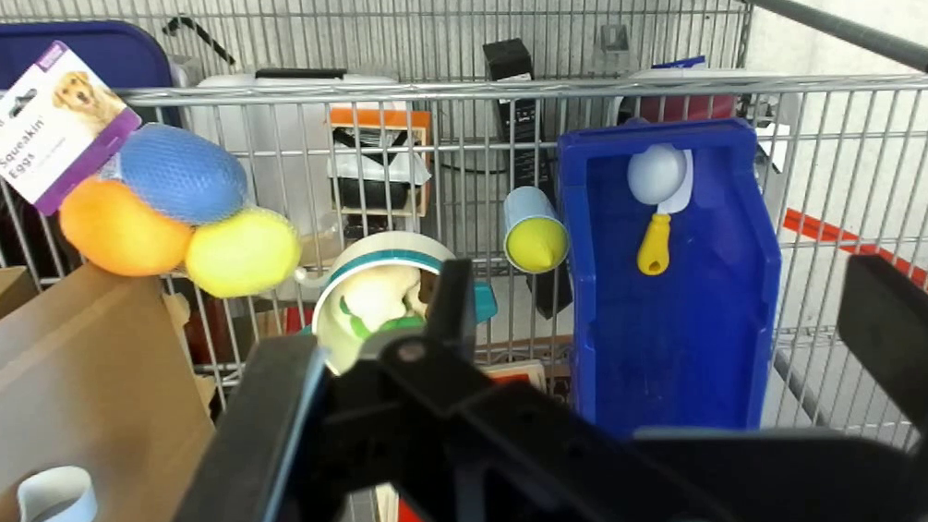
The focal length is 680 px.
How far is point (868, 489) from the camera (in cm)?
8.5
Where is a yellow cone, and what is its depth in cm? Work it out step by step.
Location: (536, 237)
Edge pixels: (536, 217), (536, 273)
Apparent size = 273 - 217 = 56 px
Real size ≈ 4.0 cm
Distance from the camera = focal length · real size / apparent size = 680 · 4.0 / 56 = 48.6 cm
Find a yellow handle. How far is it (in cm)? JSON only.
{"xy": [654, 247], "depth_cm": 56.2}
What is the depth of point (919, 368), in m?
0.130
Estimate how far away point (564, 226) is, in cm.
48.9
